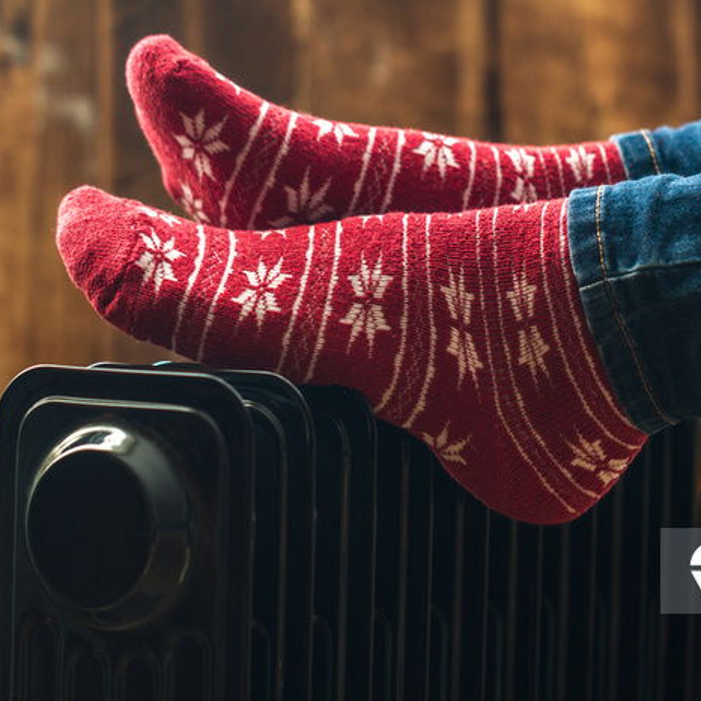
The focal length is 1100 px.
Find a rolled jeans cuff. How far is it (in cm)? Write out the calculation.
Location: (609, 315)
Opposite edges: (573, 191), (649, 432)
Size in pixels = √((649 − 573)² + (432 − 191)²) = 253 px
Physical size ≈ 10.6 cm
Distance = focal length × physical size / size in pixels = 1100 × 10.6 / 253 = 46.1 cm
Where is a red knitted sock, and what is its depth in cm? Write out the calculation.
Location: (387, 328)
Opposite edges: (62, 220), (644, 436)
Size in pixels = √((644 − 62)² + (436 − 220)²) = 621 px
Physical size ≈ 27.4 cm
Distance = focal length × physical size / size in pixels = 1100 × 27.4 / 621 = 48.5 cm
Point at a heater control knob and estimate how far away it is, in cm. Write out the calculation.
Location: (110, 525)
Opposite edges: (103, 426), (119, 628)
Size in pixels = √((119 − 103)² + (628 − 426)²) = 203 px
Physical size ≈ 7.1 cm
Distance = focal length × physical size / size in pixels = 1100 × 7.1 / 203 = 38.5 cm
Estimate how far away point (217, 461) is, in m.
0.39
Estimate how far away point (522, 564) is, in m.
0.60
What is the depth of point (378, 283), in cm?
48.5
